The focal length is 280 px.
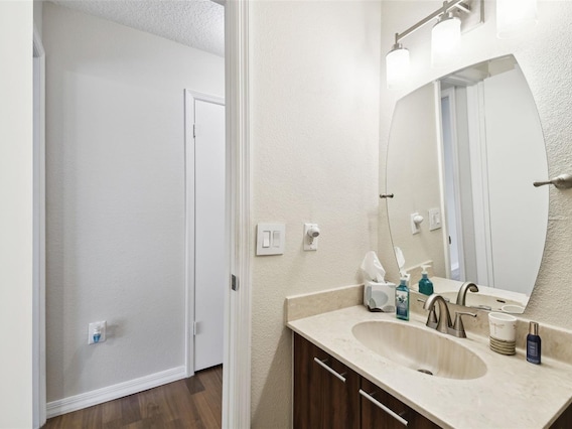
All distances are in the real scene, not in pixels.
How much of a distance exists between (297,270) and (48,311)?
155 cm

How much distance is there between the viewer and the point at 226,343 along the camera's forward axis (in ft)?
3.53

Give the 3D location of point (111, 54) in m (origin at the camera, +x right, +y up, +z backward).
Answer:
(-1.13, 1.04, -1.85)

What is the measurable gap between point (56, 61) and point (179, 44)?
30.1 inches

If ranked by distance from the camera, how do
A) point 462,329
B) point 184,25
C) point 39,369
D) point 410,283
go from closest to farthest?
1. point 462,329
2. point 410,283
3. point 39,369
4. point 184,25

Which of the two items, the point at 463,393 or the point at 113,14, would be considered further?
the point at 113,14

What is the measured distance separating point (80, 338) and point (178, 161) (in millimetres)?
1278

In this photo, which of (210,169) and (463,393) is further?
(210,169)

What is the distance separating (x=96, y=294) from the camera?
5.87ft

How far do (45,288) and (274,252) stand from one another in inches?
57.7

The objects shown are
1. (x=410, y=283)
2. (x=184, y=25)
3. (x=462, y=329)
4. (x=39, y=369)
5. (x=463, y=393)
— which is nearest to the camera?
(x=463, y=393)

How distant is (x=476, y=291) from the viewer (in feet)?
3.30

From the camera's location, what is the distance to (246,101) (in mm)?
1036

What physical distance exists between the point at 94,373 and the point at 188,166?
1465 mm

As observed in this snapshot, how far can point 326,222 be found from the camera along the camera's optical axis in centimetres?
123

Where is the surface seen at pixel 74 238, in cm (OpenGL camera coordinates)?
(-128, -14, -173)

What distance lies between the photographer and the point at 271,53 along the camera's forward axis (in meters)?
1.09

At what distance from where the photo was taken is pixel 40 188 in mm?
1568

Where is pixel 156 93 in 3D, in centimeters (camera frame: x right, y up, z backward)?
(-90, 84, -197)

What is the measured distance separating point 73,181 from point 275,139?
4.57 feet

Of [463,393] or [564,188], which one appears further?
[564,188]

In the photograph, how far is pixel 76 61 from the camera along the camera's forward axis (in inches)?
68.3

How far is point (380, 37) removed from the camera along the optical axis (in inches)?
55.4
